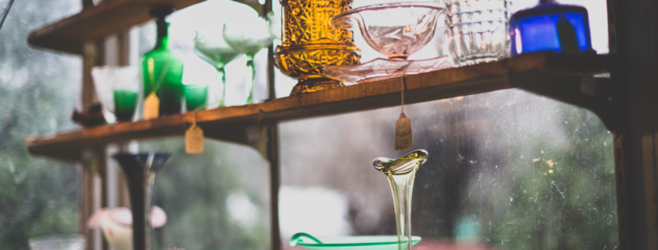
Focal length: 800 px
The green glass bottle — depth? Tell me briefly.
About 5.5 feet.
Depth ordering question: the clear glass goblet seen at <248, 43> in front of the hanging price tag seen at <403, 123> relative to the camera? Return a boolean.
false
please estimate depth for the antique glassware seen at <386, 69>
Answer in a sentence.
The depth is 3.7 feet.
